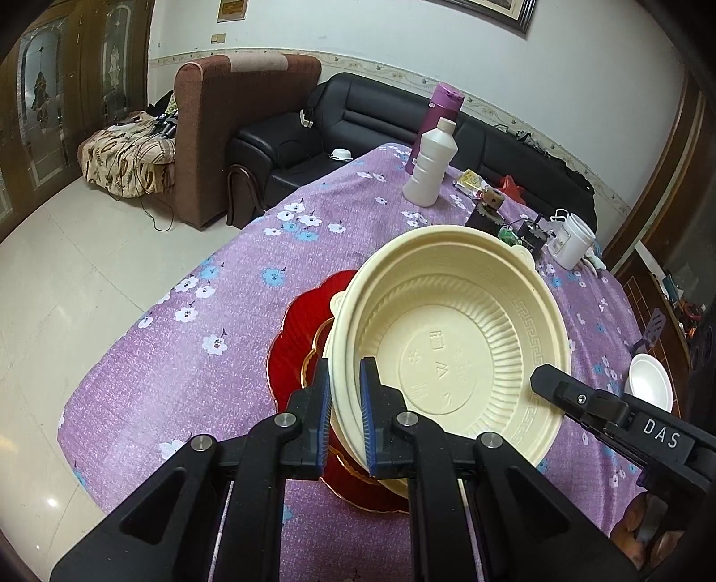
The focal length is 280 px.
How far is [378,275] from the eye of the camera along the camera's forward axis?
129 mm

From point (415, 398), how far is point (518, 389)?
7.0 centimetres

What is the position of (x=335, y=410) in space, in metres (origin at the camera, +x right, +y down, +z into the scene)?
(-0.004, 0.046, 0.103)

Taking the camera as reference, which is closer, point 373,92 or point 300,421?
point 300,421

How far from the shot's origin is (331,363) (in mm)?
108

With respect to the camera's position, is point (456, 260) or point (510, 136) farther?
point (510, 136)

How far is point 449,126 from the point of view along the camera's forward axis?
0.365 meters

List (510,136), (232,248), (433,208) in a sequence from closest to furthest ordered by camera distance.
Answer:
(232,248) < (433,208) < (510,136)

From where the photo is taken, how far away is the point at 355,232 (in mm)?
343

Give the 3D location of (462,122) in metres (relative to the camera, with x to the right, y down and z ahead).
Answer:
(0.648, -0.939, 1.204)

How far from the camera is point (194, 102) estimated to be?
81.9cm

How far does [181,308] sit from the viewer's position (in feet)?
0.715

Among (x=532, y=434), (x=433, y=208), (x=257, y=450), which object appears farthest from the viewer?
(x=433, y=208)

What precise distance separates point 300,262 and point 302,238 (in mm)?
39

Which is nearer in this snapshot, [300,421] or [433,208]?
[300,421]

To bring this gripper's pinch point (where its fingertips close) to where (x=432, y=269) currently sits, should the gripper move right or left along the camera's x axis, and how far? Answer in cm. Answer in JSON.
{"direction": "right", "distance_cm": 5.1}

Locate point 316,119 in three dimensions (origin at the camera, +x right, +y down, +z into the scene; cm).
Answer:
(-16.7, -100.4, 136.6)

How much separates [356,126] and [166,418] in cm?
159.6

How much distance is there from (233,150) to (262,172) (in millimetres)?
217

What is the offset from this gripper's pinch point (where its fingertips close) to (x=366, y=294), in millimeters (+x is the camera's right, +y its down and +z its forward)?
(10, -34, -8)

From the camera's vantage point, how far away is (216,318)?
22.2cm

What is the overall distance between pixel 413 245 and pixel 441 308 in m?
0.054

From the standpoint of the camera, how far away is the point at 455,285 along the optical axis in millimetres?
166

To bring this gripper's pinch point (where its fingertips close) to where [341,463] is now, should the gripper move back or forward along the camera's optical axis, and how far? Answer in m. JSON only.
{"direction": "forward", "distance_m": 0.019}

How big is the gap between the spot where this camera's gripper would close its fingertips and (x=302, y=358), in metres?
0.062

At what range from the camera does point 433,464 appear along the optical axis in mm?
57

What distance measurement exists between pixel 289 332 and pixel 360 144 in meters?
1.447
